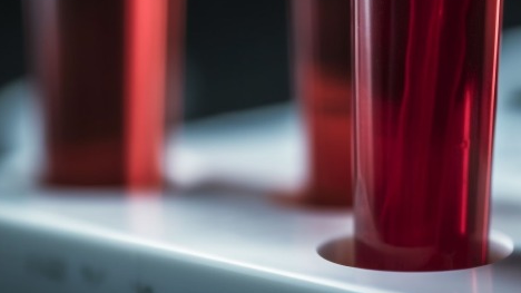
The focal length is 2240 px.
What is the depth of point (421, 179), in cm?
18.9
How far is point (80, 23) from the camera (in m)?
0.23
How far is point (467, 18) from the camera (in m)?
0.19
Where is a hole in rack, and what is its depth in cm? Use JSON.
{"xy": [347, 254], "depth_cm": 20.1}
